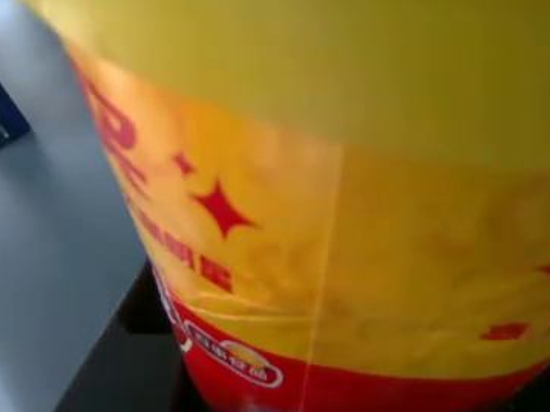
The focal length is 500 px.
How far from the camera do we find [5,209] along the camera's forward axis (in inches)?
13.42

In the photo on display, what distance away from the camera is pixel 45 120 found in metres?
0.371

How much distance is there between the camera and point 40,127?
0.368 meters

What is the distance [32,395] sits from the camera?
26.2 centimetres

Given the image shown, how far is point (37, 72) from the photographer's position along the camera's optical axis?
1.309 feet

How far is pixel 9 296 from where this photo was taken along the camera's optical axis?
301mm

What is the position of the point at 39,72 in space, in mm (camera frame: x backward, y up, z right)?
(-399, 105, -185)

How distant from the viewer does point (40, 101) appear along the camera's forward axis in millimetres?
382

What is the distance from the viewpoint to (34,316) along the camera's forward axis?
0.291 meters

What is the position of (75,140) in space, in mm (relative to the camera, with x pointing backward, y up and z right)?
(-358, 47, -140)

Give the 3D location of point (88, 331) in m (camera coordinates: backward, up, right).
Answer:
(-0.282, -0.069, -0.103)

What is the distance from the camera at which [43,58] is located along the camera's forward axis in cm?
40.8
